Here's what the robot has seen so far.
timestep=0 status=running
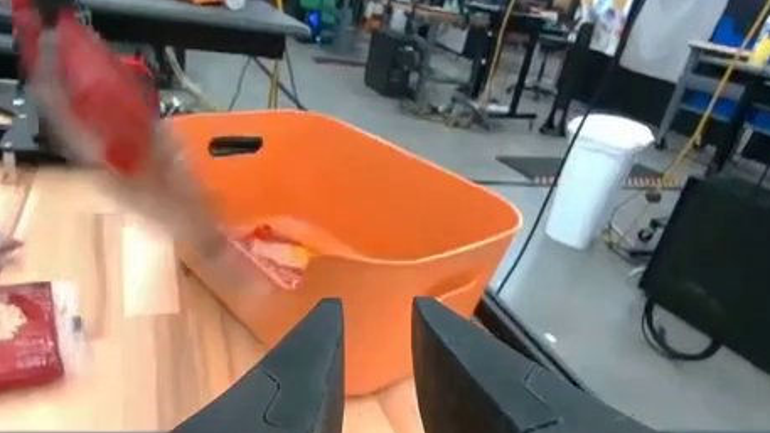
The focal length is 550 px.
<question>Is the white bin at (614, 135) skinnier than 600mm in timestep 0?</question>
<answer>yes</answer>
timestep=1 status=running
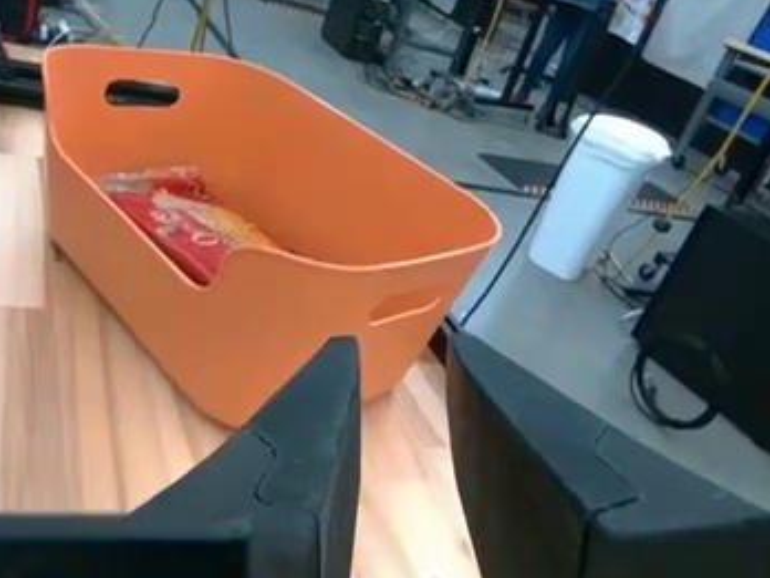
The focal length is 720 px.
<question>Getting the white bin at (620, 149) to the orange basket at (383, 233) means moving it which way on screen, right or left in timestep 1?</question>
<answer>left</answer>
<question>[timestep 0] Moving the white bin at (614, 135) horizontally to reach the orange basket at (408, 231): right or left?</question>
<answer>left</answer>
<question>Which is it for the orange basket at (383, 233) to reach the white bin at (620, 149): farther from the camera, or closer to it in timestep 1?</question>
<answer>farther</answer>
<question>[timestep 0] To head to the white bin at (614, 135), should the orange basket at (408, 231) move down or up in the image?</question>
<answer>up</answer>
